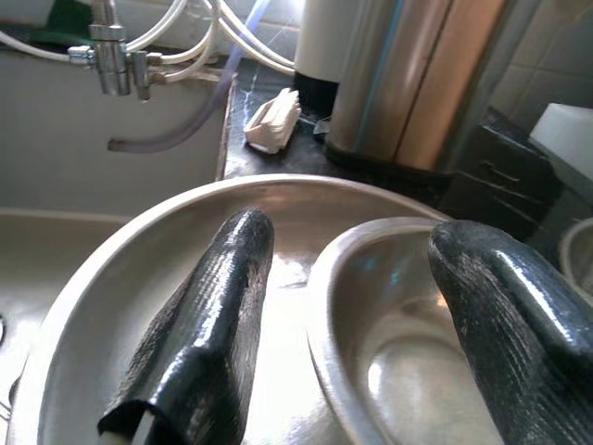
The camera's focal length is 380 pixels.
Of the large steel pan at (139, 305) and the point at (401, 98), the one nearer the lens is the large steel pan at (139, 305).
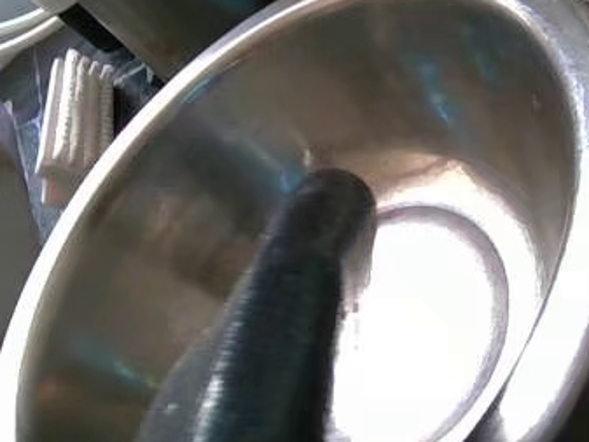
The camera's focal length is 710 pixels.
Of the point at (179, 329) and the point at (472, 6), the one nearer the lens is the point at (472, 6).
